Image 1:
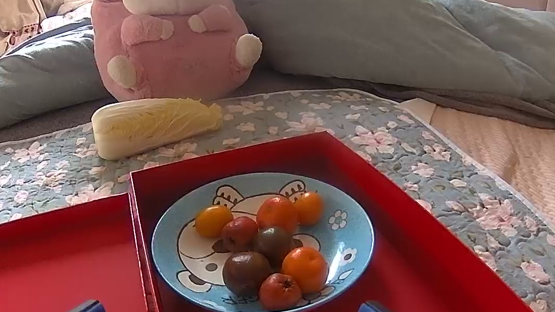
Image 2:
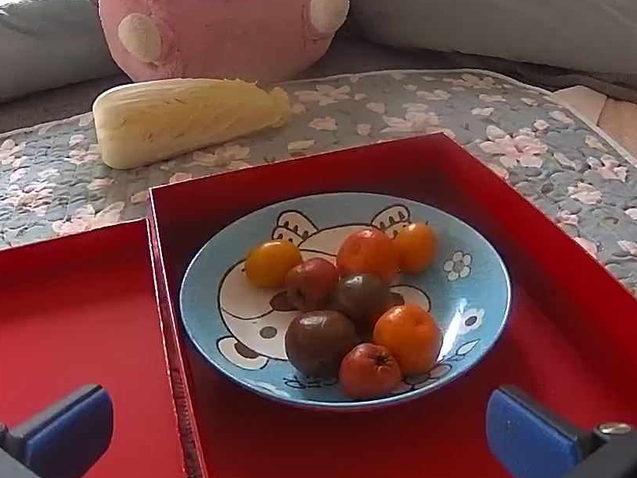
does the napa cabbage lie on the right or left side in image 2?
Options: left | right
left
